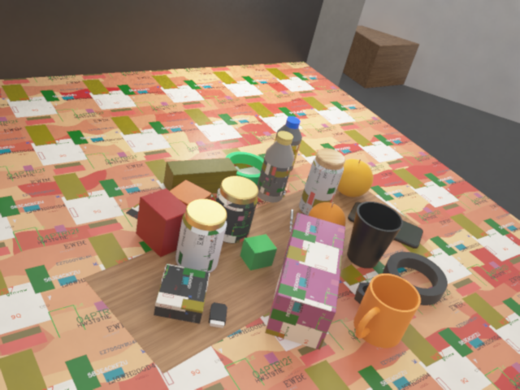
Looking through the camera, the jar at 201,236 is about 86.2 cm away.
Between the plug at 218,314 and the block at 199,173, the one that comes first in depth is the plug.
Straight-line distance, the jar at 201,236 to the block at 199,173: 22.6 cm.
